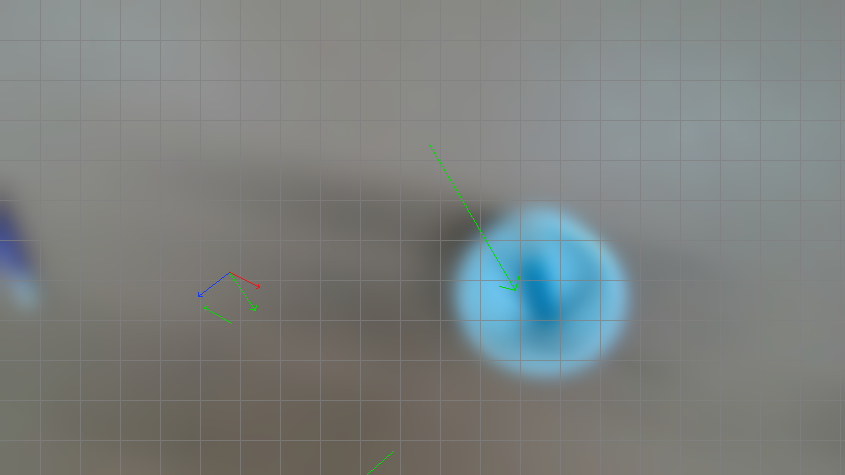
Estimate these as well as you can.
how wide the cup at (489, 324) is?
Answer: 9.5 cm.
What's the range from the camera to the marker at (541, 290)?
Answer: 37.3 cm.
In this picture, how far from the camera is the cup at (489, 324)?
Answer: 37.5 cm.
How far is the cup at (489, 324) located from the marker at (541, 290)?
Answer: 4.0 cm.
